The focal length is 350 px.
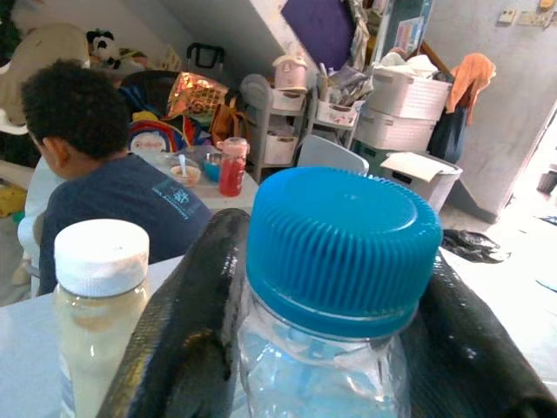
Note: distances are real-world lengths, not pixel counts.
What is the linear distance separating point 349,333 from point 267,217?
0.024 metres

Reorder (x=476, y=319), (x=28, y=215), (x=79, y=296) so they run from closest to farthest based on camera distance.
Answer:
(x=476, y=319), (x=79, y=296), (x=28, y=215)

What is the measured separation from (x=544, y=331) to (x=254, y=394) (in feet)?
1.541

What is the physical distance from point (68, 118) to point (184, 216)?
0.902 feet

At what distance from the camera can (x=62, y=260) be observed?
150 mm

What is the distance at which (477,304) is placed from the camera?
0.213ft

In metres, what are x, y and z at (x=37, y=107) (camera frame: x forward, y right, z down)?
(0.635, -0.434, -0.174)

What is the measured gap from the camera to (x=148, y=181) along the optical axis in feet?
2.360

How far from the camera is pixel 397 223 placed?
0.061m

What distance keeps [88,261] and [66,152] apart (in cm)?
62.7

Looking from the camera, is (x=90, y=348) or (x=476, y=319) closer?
(x=476, y=319)

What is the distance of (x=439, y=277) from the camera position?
6.9 cm

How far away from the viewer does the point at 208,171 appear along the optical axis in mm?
1232

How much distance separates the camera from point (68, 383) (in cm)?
16.4

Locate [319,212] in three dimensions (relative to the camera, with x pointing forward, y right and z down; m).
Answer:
(0.060, 0.007, 0.001)

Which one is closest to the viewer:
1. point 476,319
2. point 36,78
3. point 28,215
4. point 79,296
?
point 476,319

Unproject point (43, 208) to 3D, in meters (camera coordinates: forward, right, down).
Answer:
(0.904, -0.603, 0.011)

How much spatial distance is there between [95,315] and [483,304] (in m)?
0.150

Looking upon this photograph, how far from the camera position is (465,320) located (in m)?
0.061

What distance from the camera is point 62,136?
0.652 meters

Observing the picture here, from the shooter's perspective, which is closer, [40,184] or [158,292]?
[158,292]

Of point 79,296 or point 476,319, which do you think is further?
point 79,296

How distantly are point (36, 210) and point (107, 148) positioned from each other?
0.371 m
